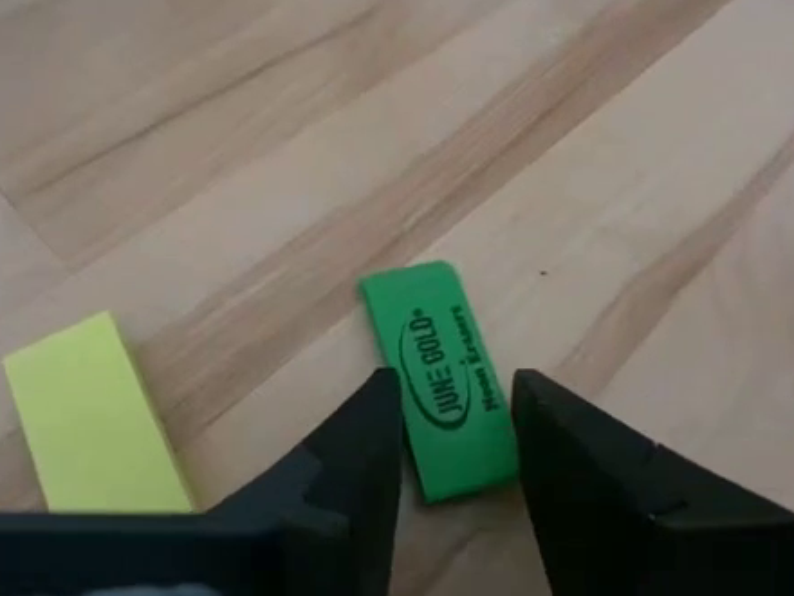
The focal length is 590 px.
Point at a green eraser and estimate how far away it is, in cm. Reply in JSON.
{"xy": [439, 380], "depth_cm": 10.6}
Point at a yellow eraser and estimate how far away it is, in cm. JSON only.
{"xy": [94, 414], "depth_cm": 9.8}
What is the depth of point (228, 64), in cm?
15.5
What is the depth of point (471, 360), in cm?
10.9
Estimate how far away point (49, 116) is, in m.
0.142
